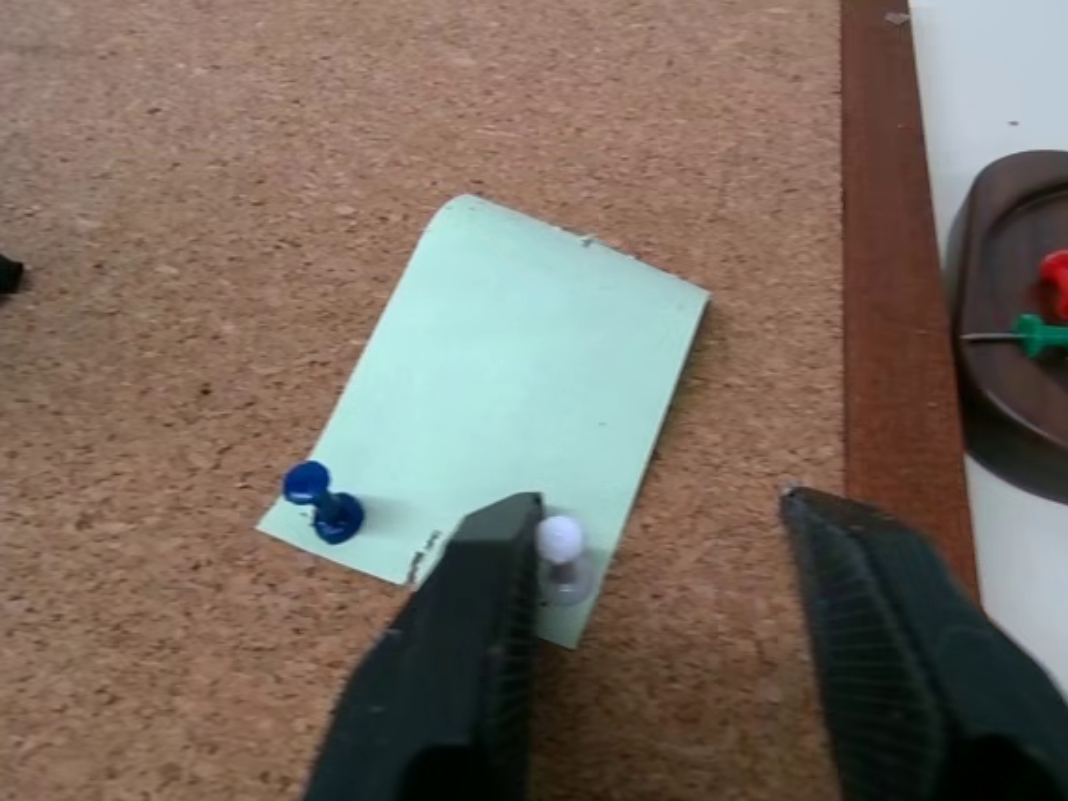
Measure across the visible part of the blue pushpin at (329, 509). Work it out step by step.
Actual size ≈ 1.3 cm
Endpoints: (290, 470), (354, 534)
Size in pixels = sqrt((354 - 290)^2 + (534 - 470)^2) = 91 px
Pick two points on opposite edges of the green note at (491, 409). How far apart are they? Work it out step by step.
Actual size ≈ 5.1 cm
Endpoints: (360, 361), (644, 467)
Size in pixels = sqrt((644 - 360)^2 + (467 - 361)^2) = 303 px
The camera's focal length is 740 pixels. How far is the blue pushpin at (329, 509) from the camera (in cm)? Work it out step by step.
Depth = focal length * actual size / size in pixels = 740 * 1.3 / 91 = 10.6 cm
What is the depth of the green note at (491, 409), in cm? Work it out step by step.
Depth = focal length * actual size / size in pixels = 740 * 5.1 / 303 = 12.5 cm
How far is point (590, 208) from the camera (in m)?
0.15
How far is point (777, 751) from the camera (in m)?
0.09
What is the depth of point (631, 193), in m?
0.15
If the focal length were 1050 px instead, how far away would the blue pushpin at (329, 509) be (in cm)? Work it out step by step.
Depth = focal length * actual size / size in pixels = 1050 * 1.3 / 91 = 15.0 cm
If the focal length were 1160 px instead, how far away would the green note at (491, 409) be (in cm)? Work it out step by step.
Depth = focal length * actual size / size in pixels = 1160 * 5.1 / 303 = 19.5 cm
